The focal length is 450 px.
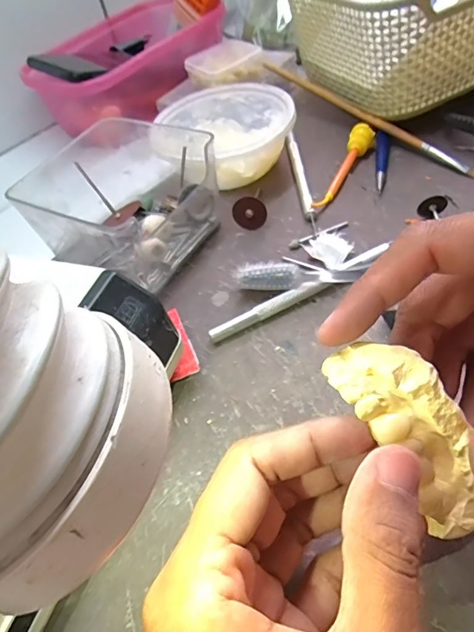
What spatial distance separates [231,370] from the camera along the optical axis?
236mm

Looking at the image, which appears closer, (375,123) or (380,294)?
(380,294)

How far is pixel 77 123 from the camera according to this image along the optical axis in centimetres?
40.6

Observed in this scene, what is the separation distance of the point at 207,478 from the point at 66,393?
13.7 centimetres

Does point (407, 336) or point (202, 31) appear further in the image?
point (202, 31)

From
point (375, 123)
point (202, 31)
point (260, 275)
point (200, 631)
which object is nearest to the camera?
point (200, 631)

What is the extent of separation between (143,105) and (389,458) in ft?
1.31

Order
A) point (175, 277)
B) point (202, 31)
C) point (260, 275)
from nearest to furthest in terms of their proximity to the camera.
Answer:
point (260, 275) → point (175, 277) → point (202, 31)

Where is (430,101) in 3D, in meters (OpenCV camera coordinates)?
(0.140, -0.155, 0.326)

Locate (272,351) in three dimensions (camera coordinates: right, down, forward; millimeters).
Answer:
(19, 19, 239)

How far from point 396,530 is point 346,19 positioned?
0.33 m

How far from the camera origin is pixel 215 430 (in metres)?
0.22

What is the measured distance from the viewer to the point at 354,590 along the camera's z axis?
0.358 ft

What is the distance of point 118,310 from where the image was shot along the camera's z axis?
0.19 m

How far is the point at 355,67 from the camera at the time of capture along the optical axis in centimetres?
33.1

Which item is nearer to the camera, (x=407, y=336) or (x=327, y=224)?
(x=407, y=336)

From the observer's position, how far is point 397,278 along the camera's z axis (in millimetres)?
142

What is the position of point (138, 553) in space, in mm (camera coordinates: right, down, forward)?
(-41, 98, 186)

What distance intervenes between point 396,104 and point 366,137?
0.03 metres

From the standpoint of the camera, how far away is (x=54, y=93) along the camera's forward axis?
38.9 centimetres

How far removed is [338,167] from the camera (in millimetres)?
334

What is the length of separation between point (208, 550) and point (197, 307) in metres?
0.17

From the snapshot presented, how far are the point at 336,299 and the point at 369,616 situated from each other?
6.84 inches
